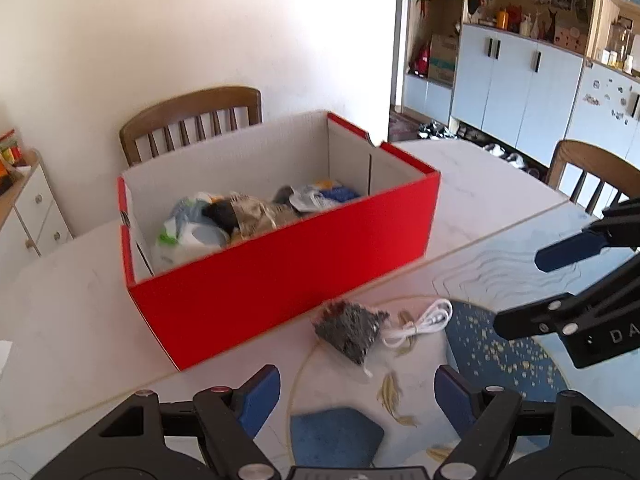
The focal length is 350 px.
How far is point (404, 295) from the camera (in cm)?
34.1
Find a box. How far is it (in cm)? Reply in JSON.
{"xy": [209, 304], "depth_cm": 23.8}
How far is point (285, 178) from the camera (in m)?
0.444
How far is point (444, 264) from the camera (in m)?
0.374
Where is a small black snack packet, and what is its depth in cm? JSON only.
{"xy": [347, 326], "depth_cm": 28.4}
